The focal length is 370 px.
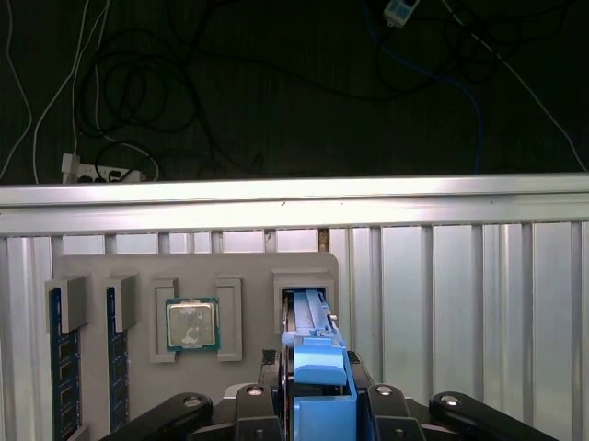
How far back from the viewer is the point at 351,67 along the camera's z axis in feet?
3.563

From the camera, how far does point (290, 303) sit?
216 mm

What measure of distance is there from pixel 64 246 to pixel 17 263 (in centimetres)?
3.8

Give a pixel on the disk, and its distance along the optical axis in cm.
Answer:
(308, 317), 17.4 cm

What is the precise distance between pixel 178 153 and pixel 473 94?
3.000 ft

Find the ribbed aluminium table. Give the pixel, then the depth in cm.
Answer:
(460, 304), 28.1 cm

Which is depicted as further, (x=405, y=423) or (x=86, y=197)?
(x=86, y=197)

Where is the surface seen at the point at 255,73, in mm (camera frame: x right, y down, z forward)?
(-117, -454, 1079)

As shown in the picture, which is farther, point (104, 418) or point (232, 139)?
point (232, 139)

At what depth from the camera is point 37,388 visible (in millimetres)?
272

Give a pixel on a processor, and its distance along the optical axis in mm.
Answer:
[191, 323], 254 mm

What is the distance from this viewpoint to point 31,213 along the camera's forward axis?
26.9cm

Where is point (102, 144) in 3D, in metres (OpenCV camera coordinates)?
(-0.578, -0.243, 1.087)

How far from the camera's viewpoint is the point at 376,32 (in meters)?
1.084

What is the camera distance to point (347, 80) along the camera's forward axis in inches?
42.81

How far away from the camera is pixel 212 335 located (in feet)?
0.837

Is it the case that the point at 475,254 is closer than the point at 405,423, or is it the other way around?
the point at 405,423

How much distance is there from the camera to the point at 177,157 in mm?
1086

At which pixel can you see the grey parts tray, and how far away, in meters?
[249,277], 0.266 meters

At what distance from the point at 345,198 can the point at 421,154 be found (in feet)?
3.019

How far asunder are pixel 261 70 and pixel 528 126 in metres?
0.836
